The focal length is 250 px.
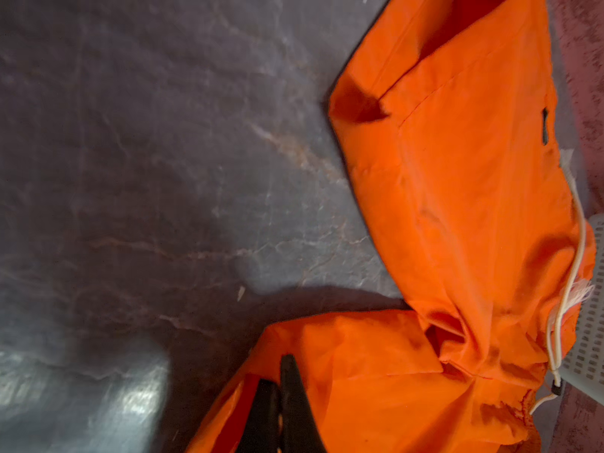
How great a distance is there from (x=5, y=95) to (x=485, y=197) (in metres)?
0.24

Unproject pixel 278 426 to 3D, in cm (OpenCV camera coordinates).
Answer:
(-0.7, 5.0, 6.8)

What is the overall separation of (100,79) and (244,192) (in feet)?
0.19

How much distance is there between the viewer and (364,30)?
135mm

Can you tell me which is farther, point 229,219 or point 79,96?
point 229,219

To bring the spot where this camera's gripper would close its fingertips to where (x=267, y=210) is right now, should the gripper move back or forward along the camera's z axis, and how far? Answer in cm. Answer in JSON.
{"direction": "forward", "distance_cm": 1.9}

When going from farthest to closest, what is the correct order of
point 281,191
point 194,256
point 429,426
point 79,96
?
point 429,426
point 281,191
point 194,256
point 79,96

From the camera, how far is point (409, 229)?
14.2 centimetres

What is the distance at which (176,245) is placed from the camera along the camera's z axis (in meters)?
0.09

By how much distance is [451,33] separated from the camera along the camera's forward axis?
6.65 inches

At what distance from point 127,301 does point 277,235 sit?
0.207 ft

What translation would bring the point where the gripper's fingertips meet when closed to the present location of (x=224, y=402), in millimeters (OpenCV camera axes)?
(-22, 16, 6)

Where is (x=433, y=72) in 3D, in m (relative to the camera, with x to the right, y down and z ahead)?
(0.077, -0.086, 0.159)

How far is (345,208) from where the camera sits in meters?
0.14

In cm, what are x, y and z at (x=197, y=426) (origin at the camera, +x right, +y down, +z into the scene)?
(-4.4, 7.9, 10.5)

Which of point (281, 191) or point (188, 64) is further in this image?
point (281, 191)

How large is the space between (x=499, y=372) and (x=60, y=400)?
0.35 meters

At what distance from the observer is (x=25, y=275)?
0.07m

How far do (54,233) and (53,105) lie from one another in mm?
35

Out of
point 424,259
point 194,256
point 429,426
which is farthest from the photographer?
point 429,426

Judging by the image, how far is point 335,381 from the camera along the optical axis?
0.14m

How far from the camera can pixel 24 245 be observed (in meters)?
0.07

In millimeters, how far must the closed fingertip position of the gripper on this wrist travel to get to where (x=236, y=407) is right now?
24

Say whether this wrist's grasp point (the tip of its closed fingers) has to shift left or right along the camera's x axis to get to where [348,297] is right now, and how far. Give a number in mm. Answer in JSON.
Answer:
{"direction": "right", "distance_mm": 36}

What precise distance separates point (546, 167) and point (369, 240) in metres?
0.29

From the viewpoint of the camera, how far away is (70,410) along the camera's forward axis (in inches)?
3.03

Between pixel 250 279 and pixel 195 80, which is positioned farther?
pixel 250 279
